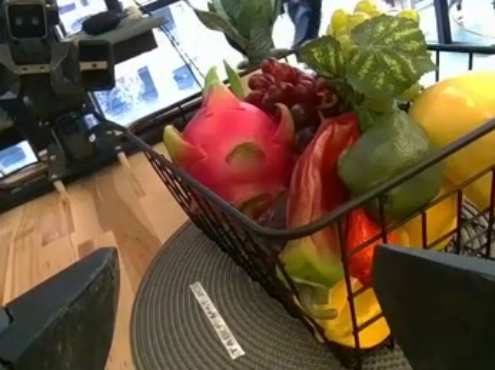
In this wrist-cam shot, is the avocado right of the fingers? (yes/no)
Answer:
Yes
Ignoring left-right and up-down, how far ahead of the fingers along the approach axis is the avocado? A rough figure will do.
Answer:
The fingertips would draw even with the avocado after a forward move of 15cm.
